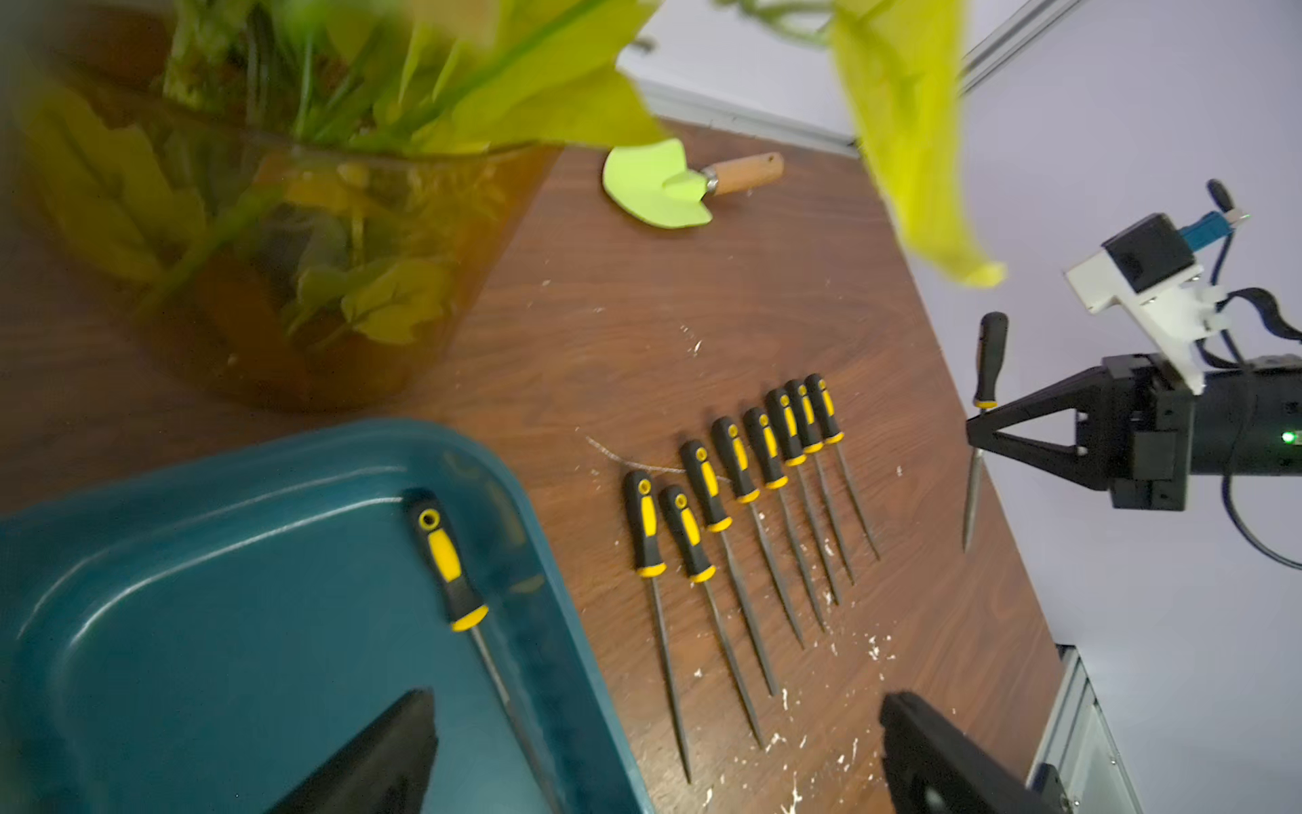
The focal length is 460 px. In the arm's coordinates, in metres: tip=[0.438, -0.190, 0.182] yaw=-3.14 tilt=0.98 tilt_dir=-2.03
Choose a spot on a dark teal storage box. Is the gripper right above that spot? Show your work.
Dark teal storage box: at (211, 618)
Where the gripper would land: (470, 661)
Error right in the picture ≈ -0.098 m
Error up in the picture ≈ 0.017 m
Picture right, in the arm's axes = (cos(yaw), sin(yaw)) = (cos(-3.14), sin(-3.14)) = (-1.000, -0.002)
Picture up, in the arm's axes = (-sin(yaw), cos(yaw)) = (0.002, -1.000)
Move = error right × picture right + error up × picture up = -0.098 × (-1.000, -0.002) + 0.017 × (0.002, -1.000) = (0.098, -0.017) m
Target = tip + move = (0.438, -0.190) + (0.098, -0.017) = (0.536, -0.207) m
Length of the move = √(0.098² + (-0.017)²) = 0.099 m
Lined up (within 0.02 m)? 0.099 ≥ 0.02, so no
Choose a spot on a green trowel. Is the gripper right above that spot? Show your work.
Green trowel: at (669, 188)
Where the gripper would land: (470, 661)
Error right in the picture ≈ 0.114 m
Error up in the picture ≈ 0.338 m
Picture right, in the arm's axes = (cos(yaw), sin(yaw)) = (cos(-3.14), sin(-3.14)) = (-1.000, -0.002)
Picture up, in the arm's axes = (-sin(yaw), cos(yaw)) = (0.002, -1.000)
Move = error right × picture right + error up × picture up = 0.114 × (-1.000, -0.002) + 0.338 × (0.002, -1.000) = (-0.113, -0.338) m
Target = tip + move = (0.438, -0.190) + (-0.113, -0.338) = (0.325, -0.528) m
Length of the move = √((-0.113)² + (-0.338)²) = 0.356 m
Lined up (within 0.02 m)? 0.356 ≥ 0.02, so no
